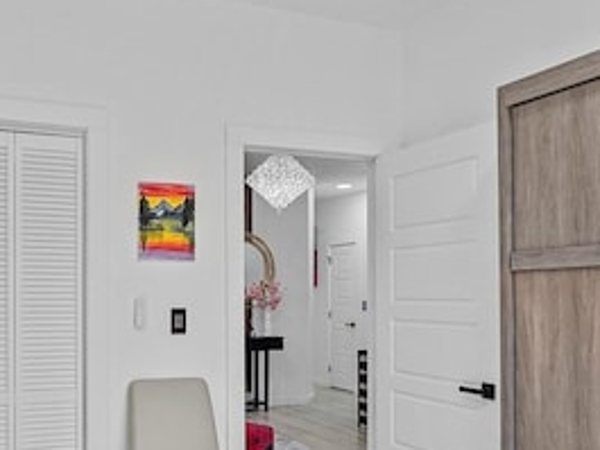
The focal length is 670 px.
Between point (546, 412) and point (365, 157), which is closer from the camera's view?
point (546, 412)

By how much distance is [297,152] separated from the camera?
3463mm

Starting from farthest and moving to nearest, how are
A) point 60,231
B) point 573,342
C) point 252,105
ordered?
point 252,105 > point 60,231 > point 573,342

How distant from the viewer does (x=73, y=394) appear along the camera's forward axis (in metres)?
2.78

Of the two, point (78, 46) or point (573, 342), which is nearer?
point (573, 342)

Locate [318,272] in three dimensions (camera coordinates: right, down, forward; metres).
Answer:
(0.20, 0.68, 9.56)

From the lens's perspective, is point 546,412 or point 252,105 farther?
point 252,105

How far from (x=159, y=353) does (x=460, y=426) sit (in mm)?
1350

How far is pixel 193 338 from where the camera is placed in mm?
3055

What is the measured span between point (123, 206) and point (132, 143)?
293 millimetres

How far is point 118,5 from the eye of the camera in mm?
3003

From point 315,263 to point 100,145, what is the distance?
6795 millimetres

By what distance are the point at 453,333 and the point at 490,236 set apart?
46 cm

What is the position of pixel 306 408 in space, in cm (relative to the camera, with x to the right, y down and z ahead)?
(5, 208, 759)

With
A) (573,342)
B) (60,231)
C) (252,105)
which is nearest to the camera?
(573,342)

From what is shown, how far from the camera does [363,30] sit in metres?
3.74

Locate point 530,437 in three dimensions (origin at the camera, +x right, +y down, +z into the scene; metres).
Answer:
(0.78, 0.75, 2.50)

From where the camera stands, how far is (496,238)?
2953 millimetres

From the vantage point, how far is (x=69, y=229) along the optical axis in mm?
2826

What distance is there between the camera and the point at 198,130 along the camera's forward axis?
316cm

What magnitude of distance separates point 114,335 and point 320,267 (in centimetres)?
681

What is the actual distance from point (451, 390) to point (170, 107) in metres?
1.79

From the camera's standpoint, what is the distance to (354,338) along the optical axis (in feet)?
28.7
